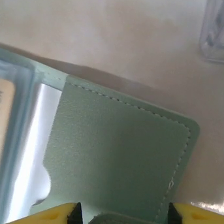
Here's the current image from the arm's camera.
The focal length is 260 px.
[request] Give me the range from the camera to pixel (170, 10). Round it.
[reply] approximately 0.10 m
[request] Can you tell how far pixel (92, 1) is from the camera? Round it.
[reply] approximately 0.11 m
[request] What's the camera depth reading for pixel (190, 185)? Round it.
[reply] approximately 0.11 m
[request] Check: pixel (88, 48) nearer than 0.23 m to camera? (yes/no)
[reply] yes
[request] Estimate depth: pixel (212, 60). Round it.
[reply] approximately 0.10 m
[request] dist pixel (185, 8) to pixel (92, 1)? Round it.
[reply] approximately 0.04 m
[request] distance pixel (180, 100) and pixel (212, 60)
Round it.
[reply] approximately 0.02 m
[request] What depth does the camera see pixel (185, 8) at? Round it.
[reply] approximately 0.10 m
